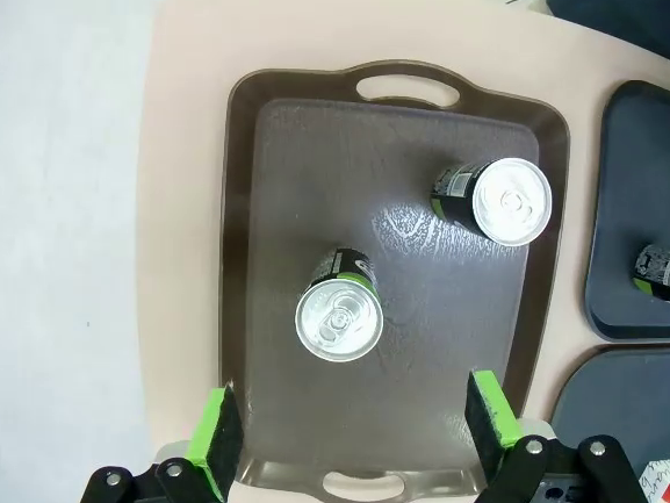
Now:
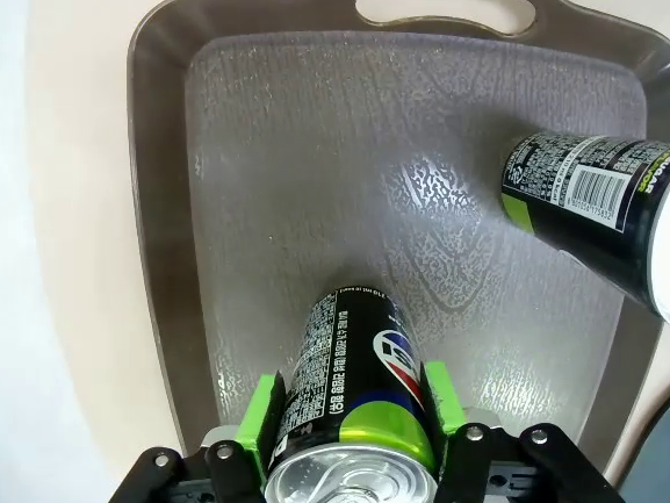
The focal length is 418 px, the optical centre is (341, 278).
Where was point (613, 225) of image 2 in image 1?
[463, 195]
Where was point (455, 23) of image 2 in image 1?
[412, 100]
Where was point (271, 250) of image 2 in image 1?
[295, 224]
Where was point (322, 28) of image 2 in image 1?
[337, 99]
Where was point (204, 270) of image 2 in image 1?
[253, 233]
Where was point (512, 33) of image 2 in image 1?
[446, 106]
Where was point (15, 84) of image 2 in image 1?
[138, 101]
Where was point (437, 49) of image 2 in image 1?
[400, 115]
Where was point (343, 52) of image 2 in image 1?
[347, 114]
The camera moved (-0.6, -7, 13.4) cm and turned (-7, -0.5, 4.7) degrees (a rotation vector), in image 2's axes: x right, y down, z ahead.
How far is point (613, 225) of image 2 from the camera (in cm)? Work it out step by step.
Same point in image 1: (463, 195)
Lens distortion: too large to triangulate
Depth by eye ≈ 10.0 cm
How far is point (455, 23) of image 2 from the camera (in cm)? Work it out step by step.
Same point in image 1: (412, 100)
Lens distortion: too large to triangulate
Depth by eye ≈ 16.6 cm
